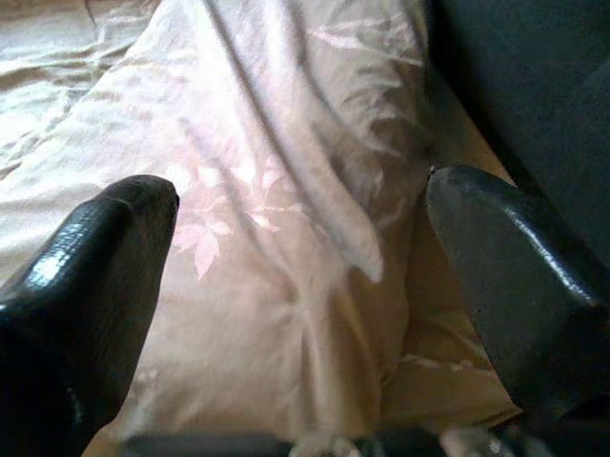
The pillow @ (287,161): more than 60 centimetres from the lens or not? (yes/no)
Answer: No.
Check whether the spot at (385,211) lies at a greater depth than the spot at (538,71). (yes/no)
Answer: No.
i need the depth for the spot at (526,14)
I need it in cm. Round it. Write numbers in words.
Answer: Thirty-five centimetres.
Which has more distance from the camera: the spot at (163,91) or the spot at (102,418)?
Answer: The spot at (163,91).
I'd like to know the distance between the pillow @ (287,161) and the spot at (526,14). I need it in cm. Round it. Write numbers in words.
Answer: Twenty-seven centimetres.
